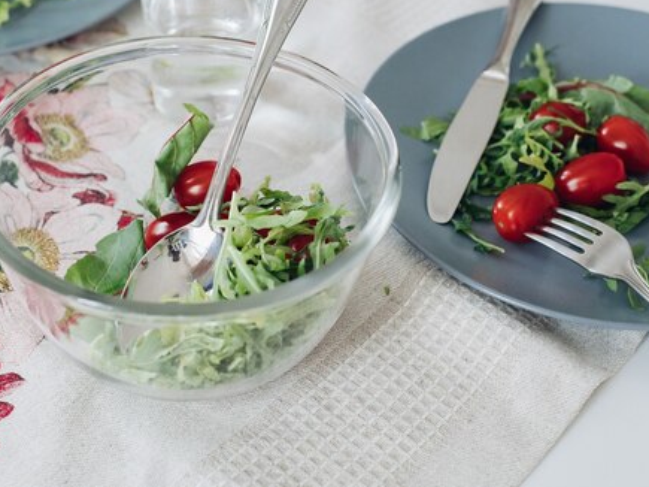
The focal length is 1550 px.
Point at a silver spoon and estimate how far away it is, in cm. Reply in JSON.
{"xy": [270, 39], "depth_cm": 73.0}
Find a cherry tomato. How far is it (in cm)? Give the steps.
Location: (522, 209)
Edges: (494, 226), (551, 191)
Span in the image = sqrt((551 - 494)^2 + (226 - 191)^2) = 67 px
Real span ≈ 3.3 cm
Depth = focal length * real span / span in the image = 1550 * 3.3 / 67 = 76.3 cm
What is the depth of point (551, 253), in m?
0.763
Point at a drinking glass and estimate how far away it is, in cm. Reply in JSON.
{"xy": [202, 5], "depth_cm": 86.8}
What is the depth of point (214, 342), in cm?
65.7
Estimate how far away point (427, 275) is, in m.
0.771
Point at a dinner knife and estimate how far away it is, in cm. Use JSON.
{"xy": [482, 99], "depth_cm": 84.3}
